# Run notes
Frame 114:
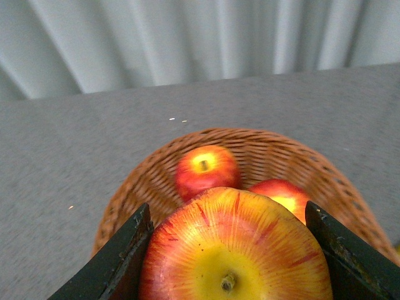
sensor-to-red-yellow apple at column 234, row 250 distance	7.6 cm
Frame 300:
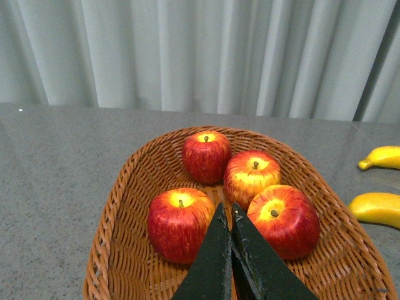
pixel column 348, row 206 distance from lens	32.9 cm
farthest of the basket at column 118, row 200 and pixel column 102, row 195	Pixel column 102, row 195
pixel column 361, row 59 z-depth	54.7 cm
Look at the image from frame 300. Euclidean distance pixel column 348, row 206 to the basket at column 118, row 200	29.2 cm
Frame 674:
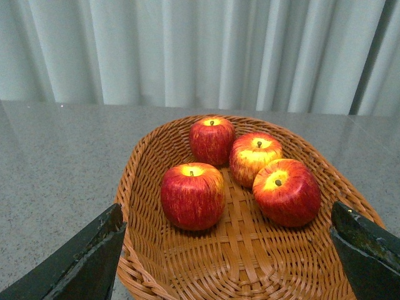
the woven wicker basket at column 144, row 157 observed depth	32.0 cm
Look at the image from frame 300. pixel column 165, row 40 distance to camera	54.2 cm
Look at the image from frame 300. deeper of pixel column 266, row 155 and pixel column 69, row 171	Pixel column 69, row 171
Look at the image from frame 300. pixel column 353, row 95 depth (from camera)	59.0 cm
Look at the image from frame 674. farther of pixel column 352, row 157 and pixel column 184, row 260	Pixel column 352, row 157
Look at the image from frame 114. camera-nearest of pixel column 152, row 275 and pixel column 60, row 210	Pixel column 152, row 275
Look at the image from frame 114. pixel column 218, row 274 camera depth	7.6 cm
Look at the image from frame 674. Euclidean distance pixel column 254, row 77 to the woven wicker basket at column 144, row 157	43.7 cm
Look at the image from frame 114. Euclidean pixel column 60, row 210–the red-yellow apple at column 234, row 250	33.1 cm
